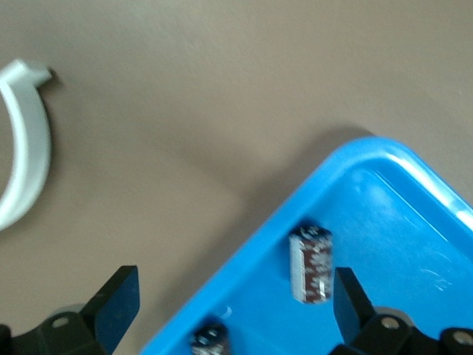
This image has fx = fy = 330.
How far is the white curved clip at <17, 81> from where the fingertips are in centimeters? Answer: 20.4
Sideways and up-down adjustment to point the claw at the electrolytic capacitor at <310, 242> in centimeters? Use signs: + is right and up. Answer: (4.6, 0.3)
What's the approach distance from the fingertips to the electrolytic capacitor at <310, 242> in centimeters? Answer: 5.6
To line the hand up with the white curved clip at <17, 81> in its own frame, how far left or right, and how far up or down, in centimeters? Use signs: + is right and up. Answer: (-15.5, 11.1)
